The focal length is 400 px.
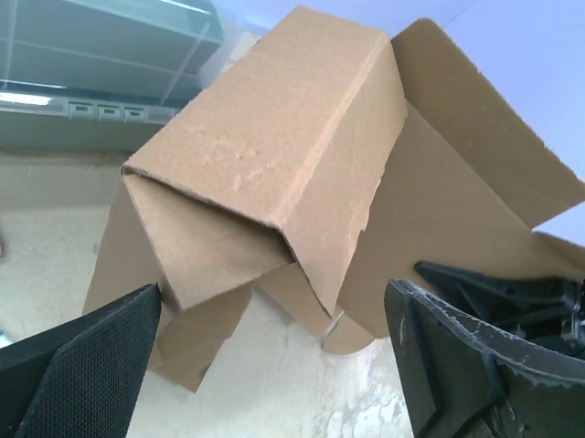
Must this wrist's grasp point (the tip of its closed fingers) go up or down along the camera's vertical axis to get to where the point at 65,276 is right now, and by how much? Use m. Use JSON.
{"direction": "down", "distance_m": 0.027}

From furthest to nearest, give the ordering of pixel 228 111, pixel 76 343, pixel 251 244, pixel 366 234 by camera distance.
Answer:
1. pixel 366 234
2. pixel 228 111
3. pixel 251 244
4. pixel 76 343

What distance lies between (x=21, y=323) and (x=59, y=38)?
8.86 inches

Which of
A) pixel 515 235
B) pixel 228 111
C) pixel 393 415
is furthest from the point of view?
pixel 393 415

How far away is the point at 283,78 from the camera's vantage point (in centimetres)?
20.2

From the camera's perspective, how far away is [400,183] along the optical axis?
12.74 inches

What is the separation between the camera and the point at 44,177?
37.0cm

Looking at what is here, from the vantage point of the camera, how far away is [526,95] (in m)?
0.709

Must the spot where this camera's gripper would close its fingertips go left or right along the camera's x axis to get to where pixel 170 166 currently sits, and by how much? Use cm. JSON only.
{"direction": "left", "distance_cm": 4.2}

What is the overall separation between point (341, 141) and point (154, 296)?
0.358 feet

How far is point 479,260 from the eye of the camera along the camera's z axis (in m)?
0.335

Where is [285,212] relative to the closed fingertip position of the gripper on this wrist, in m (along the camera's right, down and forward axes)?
(0.002, -0.028, 0.001)

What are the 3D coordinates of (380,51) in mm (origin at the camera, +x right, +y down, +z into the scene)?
(54, -102, 238)

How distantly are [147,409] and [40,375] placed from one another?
322 mm

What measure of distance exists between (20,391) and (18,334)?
303mm

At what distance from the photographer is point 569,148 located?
0.662m

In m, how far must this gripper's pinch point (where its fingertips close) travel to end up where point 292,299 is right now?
0.320

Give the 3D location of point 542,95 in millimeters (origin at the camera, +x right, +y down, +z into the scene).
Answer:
(444, -220, 688)

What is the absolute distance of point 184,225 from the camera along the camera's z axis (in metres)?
0.149

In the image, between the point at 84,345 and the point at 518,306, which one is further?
the point at 518,306

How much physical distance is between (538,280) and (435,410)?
25.5cm

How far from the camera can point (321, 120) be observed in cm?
18.4

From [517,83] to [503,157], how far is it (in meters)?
0.571

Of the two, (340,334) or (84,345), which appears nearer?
(84,345)

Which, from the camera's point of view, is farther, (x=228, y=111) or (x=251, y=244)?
(x=228, y=111)

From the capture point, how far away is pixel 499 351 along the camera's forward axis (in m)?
0.085

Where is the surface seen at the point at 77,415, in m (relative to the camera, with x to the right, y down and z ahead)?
(-0.052, 0.047, 0.094)
